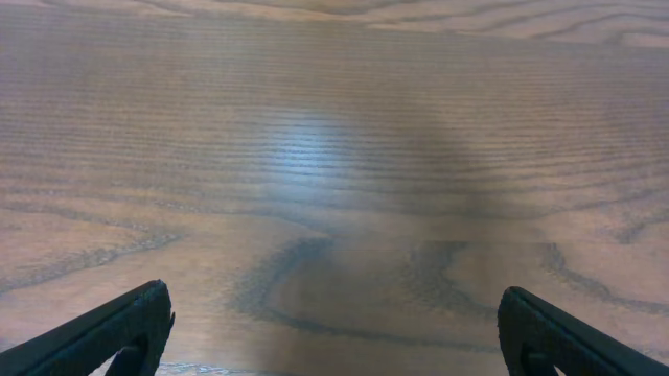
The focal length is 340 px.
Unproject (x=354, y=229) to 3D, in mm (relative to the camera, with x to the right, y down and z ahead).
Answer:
(13, 25, 195)

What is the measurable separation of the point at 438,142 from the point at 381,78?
6.5 cm

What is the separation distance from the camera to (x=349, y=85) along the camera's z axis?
24.5 cm

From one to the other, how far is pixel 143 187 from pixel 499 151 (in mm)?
226

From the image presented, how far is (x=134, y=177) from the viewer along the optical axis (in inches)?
7.83

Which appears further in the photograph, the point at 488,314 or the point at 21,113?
the point at 21,113

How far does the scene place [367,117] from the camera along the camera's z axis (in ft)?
0.764

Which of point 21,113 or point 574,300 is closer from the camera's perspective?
point 574,300

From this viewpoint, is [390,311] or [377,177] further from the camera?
[377,177]

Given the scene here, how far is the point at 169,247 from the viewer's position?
182mm

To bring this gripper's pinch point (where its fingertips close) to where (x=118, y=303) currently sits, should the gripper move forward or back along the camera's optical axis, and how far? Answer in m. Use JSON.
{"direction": "back", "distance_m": 0.018}

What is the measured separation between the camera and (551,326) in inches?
2.85

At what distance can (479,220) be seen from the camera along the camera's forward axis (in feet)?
0.668

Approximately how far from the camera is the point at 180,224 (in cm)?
18.8

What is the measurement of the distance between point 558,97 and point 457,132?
3.75 inches

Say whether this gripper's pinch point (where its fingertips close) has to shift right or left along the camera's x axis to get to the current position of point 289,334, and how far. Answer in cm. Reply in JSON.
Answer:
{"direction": "left", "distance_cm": 2.1}

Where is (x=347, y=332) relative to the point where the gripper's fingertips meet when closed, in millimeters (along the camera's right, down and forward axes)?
(8, 39, 75)

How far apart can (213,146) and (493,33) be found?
247 millimetres

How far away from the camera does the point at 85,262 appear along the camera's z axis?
0.175 metres

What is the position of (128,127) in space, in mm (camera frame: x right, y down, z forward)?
(-129, -37, 214)

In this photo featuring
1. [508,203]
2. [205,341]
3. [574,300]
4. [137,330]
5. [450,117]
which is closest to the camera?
[137,330]

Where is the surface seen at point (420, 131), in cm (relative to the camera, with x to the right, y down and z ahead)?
(6.1, -3.8, 23.1)

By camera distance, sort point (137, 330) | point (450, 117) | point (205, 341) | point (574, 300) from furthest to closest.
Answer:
point (450, 117) → point (574, 300) → point (205, 341) → point (137, 330)

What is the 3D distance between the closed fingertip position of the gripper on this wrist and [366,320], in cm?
8.7

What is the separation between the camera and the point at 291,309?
6.80 inches

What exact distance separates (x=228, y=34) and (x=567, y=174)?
0.263 meters

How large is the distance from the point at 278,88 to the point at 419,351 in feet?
0.611
